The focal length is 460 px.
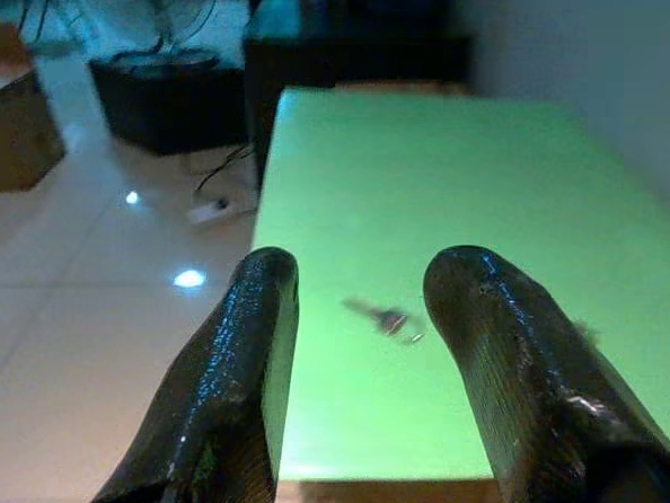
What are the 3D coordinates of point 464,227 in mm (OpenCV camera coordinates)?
(132, -25, 464)

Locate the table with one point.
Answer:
[448, 176]

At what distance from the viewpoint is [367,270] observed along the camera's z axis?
0.41m

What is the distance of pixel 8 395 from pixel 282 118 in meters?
0.79

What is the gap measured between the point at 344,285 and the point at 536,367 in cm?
33.5

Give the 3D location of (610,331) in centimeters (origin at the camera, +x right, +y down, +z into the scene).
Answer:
(22.2, 6.4, 36.7)

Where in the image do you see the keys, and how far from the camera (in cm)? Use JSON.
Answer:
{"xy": [387, 317], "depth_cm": 37.0}

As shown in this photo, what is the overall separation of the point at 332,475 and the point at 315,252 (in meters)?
0.20

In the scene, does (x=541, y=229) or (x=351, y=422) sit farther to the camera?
(x=541, y=229)

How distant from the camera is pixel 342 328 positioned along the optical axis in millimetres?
361

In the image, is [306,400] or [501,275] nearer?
[501,275]

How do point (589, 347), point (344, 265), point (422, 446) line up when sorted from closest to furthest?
point (589, 347) → point (422, 446) → point (344, 265)

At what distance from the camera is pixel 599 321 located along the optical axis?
0.37 metres

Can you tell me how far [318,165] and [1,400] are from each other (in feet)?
2.72

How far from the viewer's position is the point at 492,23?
911 mm

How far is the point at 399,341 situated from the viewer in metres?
0.35

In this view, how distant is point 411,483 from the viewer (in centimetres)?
27.9

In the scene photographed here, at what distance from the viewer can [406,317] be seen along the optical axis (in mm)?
370

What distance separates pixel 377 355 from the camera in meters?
0.34
